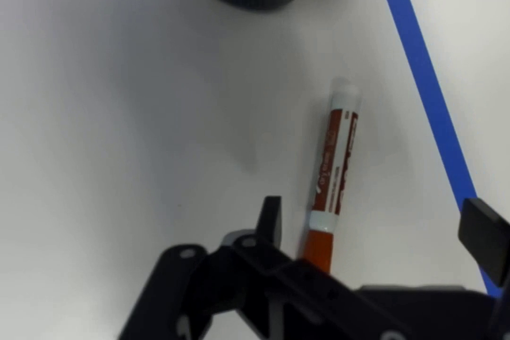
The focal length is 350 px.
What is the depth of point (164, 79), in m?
0.185
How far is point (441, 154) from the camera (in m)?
0.266
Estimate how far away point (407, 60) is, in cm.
26.2
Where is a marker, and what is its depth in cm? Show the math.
Pixel: (336, 161)
Opposite edges: (319, 173), (346, 178)
Span in pixels = √((346 − 319)² + (178 − 173)²) = 27 px
True span ≈ 1.7 cm
Distance from the camera = focal length × true span ÷ span in pixels = 350 × 1.7 ÷ 27 = 22.0 cm
